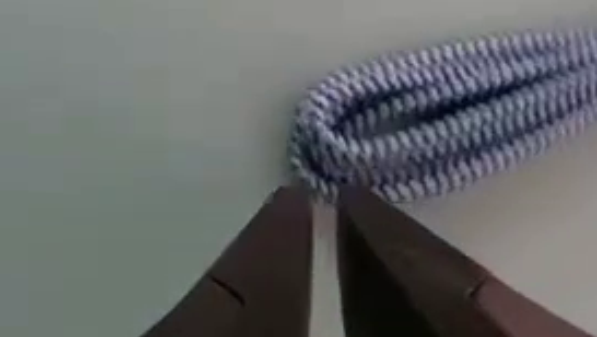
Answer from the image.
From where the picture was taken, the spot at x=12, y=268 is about 13.0 cm away.
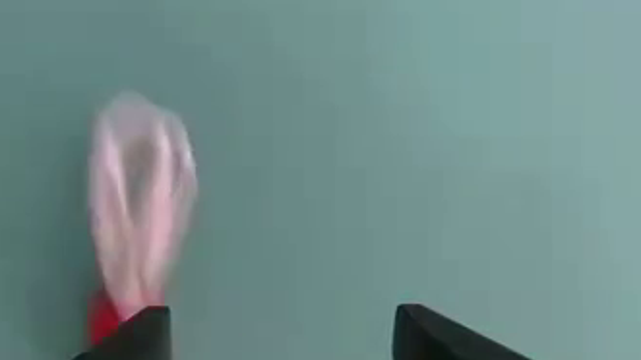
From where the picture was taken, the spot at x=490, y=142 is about 20.8 cm away.
